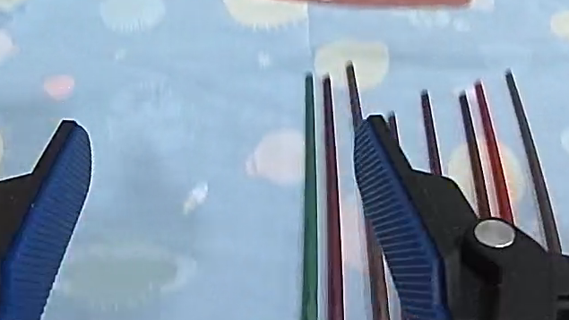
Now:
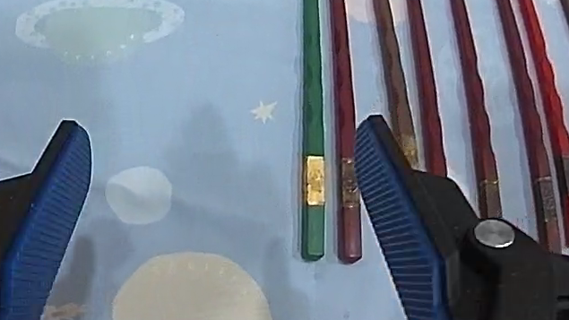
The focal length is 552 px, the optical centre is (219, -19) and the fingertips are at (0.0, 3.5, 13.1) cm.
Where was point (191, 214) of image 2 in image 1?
out of view
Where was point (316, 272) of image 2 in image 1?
out of view
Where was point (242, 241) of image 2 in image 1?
out of view
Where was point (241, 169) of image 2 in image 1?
out of view
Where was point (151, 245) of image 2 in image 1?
out of view
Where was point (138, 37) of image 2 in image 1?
[156, 287]
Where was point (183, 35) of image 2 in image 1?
[196, 285]
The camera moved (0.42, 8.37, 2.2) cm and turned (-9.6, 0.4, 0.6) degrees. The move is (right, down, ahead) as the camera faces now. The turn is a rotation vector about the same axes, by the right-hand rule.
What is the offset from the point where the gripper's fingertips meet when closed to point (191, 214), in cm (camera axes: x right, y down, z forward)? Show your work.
Match in image 1: out of view, so can't triangulate
Depth by eye: about 18.7 cm
Right of the camera: about -1.0 cm
Down from the camera: about 8.4 cm
Offset = (right, down, depth) - fingertips = (-1.0, 8.4, 18.7) - (0.0, 3.5, 13.1) = (-1.0, 4.9, 5.6) cm
If I closed now, would that point be between the fingertips? no
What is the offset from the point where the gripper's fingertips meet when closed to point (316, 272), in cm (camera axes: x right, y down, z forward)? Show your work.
Match in image 1: out of view, so can't triangulate
Depth by eye: about 17.3 cm
Right of the camera: about 3.4 cm
Down from the camera: about 10.3 cm
Offset = (right, down, depth) - fingertips = (3.4, 10.3, 17.3) - (0.0, 3.5, 13.1) = (3.4, 6.8, 4.2) cm
If I closed now, would that point be between the fingertips? no
